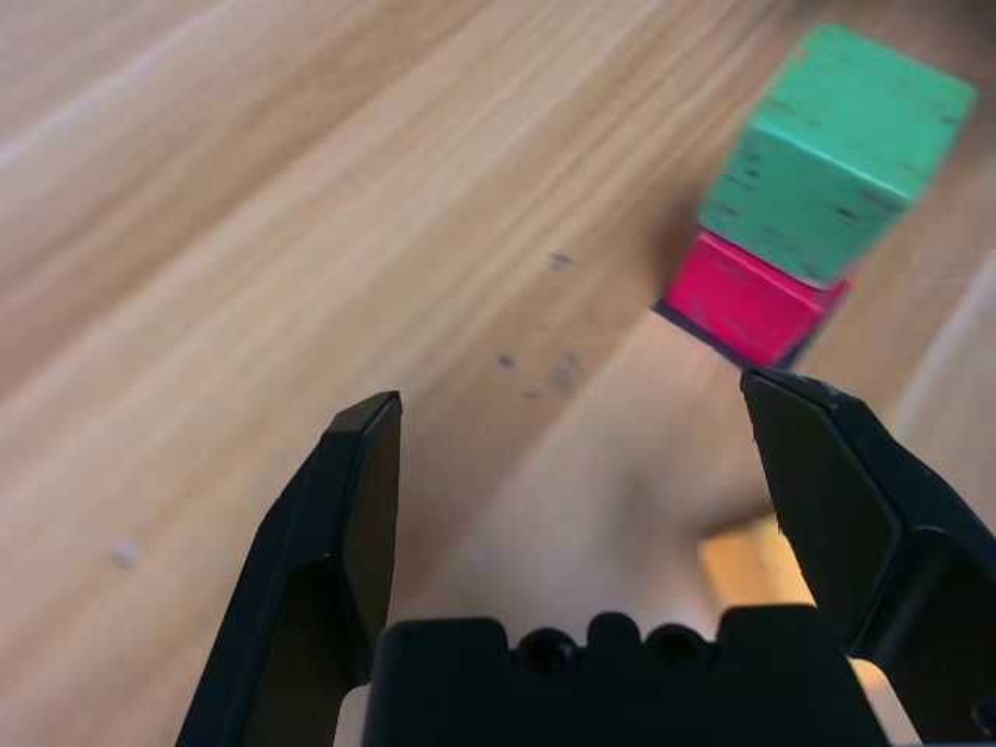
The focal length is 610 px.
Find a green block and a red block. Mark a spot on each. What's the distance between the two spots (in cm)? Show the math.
Green block: pixel (848, 136), depth ≈ 13.5 cm
Red block: pixel (727, 291), depth ≈ 18.2 cm
Gap across the image ≈ 3.0 cm
Depth gap = 18.2 - 13.5 = 4.7 cm
Total distance = √(gap across the image² + depth gap²) = √(3.0² + 4.7²) = 5.6 cm
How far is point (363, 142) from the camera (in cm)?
23.4
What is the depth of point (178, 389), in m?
0.194
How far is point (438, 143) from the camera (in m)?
0.235
